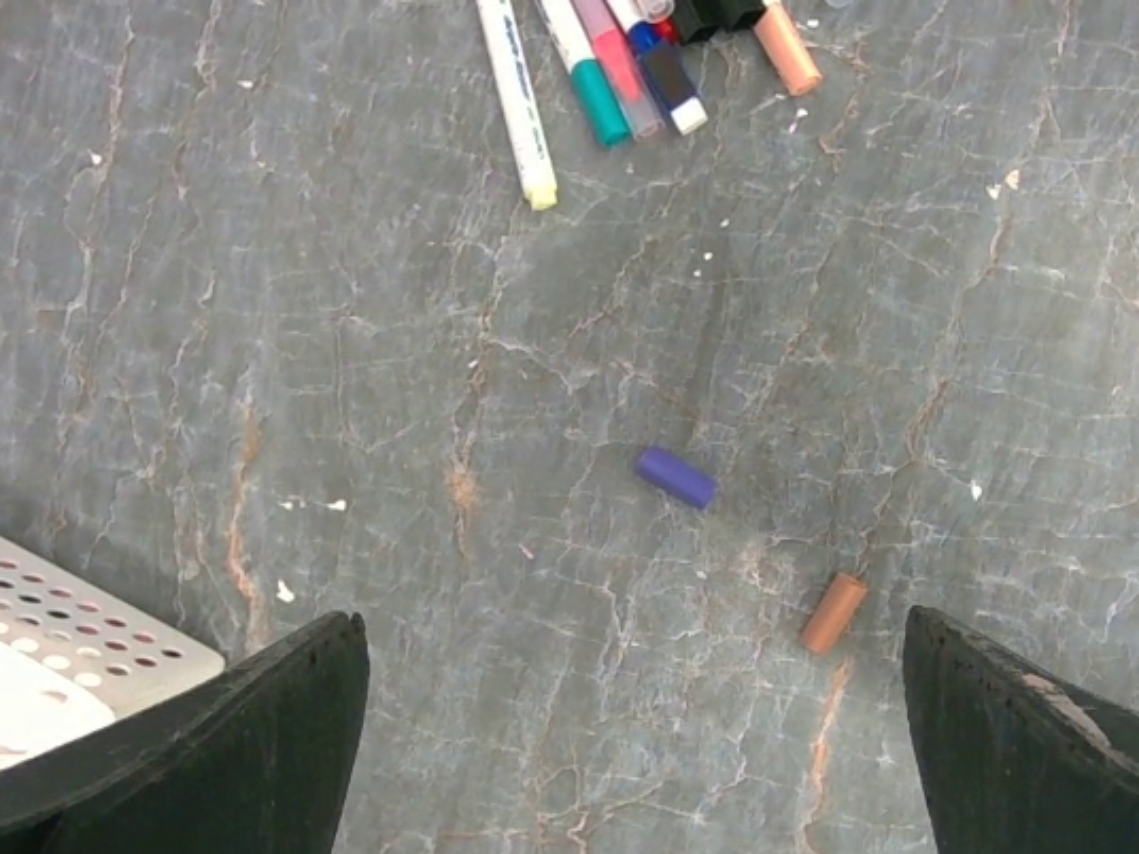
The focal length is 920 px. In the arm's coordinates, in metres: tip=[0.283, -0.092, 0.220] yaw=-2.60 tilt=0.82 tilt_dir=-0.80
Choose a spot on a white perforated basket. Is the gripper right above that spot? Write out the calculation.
White perforated basket: at (49, 617)
Going straight down, the gripper lands at: (770, 514)
Gap right in the image ≈ -0.288 m
Gap up in the image ≈ -0.040 m
Image right, in the arm's axes = (cos(yaw), sin(yaw)) = (cos(-2.60), sin(-2.60)) = (-0.857, -0.516)
Image up, in the arm's axes = (-sin(yaw), cos(yaw)) = (0.516, -0.857)
Move = gap right × image right + gap up × image up = -0.288 × (-0.857, -0.516) + (-0.040) × (0.516, -0.857) = (0.226, 0.183) m
Target = tip + move = (0.283, -0.092) + (0.226, 0.183) = (0.509, 0.091) m
Length of the move = √(0.226² + 0.183²) = 0.291 m
Lined up (within 0.02 m)? 0.291 ≥ 0.02, so no
